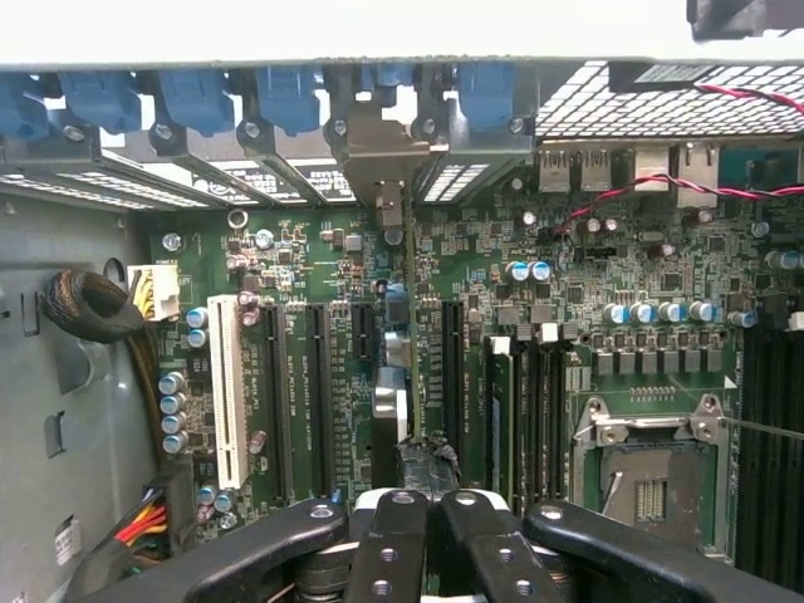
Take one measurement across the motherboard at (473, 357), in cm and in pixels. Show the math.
Physical span ≈ 27.4 cm
Endpoints: (160, 345), (741, 368)
Span in pixels = √((741 - 160)² + (368 - 345)²) = 581 px
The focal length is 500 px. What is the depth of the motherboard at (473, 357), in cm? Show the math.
Distance from the camera = focal length × physical span / span in pixels = 500 × 27.4 / 581 = 23.6 cm
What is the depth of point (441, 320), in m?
0.23
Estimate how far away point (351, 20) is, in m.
0.07
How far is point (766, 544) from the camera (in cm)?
24.0
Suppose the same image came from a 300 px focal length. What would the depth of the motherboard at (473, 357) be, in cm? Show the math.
Distance from the camera = focal length × physical span / span in pixels = 300 × 27.4 / 581 = 14.1 cm
